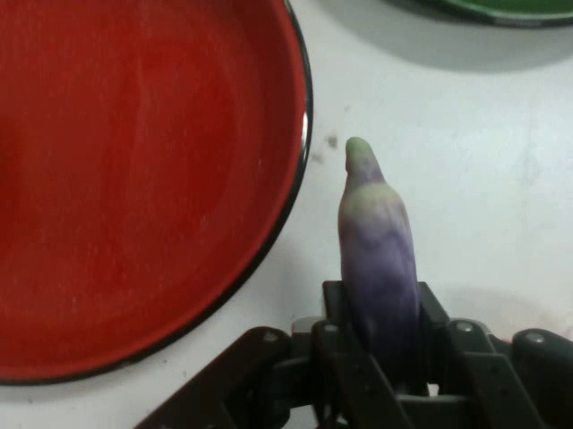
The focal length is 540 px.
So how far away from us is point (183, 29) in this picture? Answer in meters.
roughly 0.282 m
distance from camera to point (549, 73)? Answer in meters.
roughly 0.277 m
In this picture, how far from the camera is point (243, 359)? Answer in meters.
roughly 0.123 m
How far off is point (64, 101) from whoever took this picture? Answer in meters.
roughly 0.276 m
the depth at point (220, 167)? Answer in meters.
roughly 0.270 m
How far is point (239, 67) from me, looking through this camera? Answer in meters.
roughly 0.277 m
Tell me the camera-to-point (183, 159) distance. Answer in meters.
roughly 0.271 m
